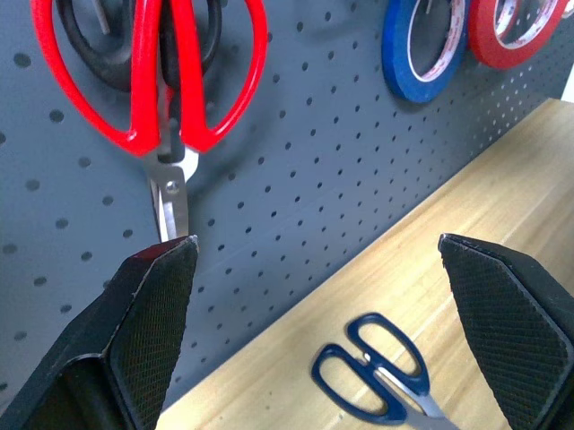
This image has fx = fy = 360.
**How long is the handle located at 417,382 in reality in inches? Reply in plain English.**
Roughly 3.0 inches.

